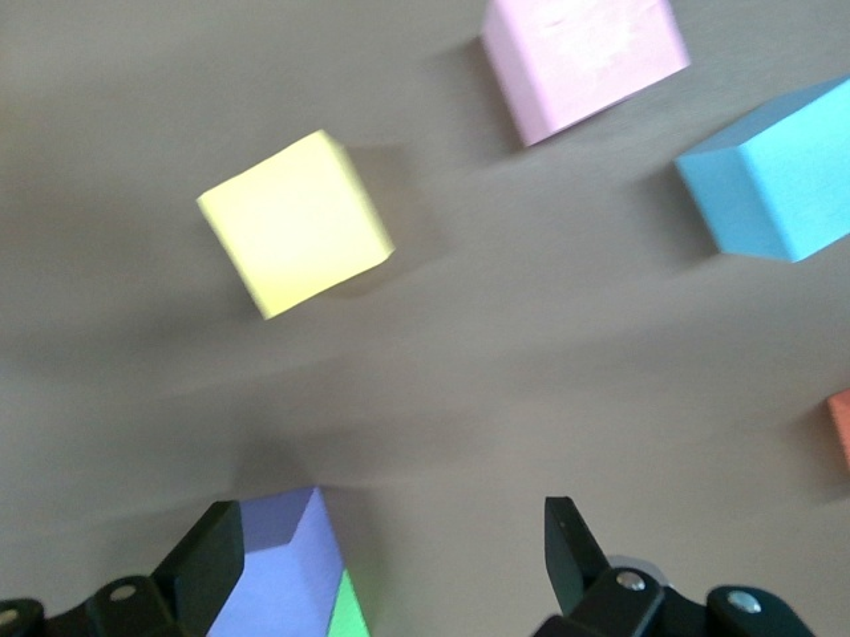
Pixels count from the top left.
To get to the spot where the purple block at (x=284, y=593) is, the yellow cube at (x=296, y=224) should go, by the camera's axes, 0.015 m to the left, 0.180 m down and 0.032 m forward.
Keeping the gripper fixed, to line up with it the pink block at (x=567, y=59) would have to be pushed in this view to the left.
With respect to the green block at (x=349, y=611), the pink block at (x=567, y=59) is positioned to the right in the frame.
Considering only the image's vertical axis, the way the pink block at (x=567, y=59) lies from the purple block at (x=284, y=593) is up.
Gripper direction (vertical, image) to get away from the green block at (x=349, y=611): up.
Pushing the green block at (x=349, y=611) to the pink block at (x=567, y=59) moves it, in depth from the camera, closer
